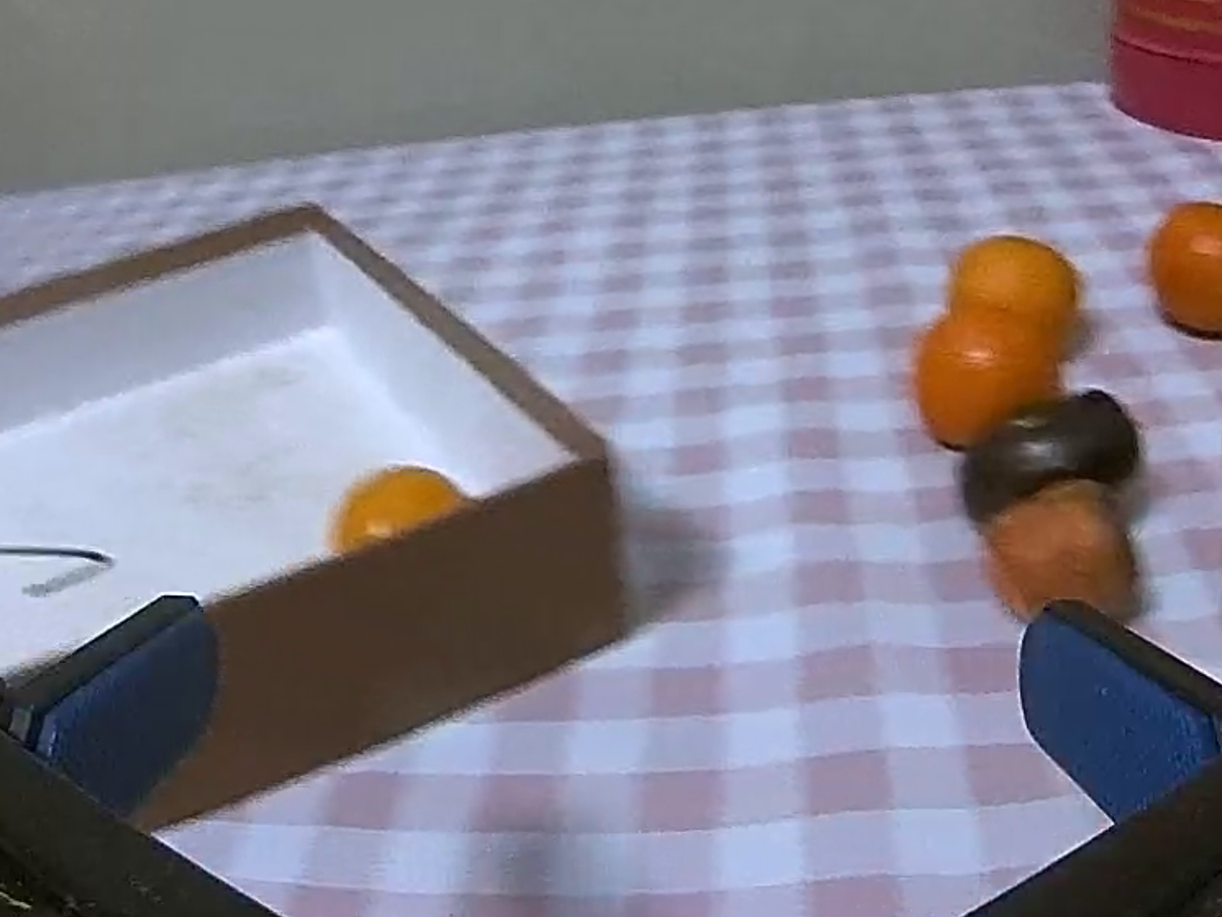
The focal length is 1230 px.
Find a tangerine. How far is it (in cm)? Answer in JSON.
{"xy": [983, 360], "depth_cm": 28.7}
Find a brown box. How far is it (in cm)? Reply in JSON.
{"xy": [181, 412], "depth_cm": 37.1}
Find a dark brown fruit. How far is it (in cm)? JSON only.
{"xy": [1083, 435], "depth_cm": 24.8}
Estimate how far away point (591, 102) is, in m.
0.65
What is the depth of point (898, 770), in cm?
20.6
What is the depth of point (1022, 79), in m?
0.62
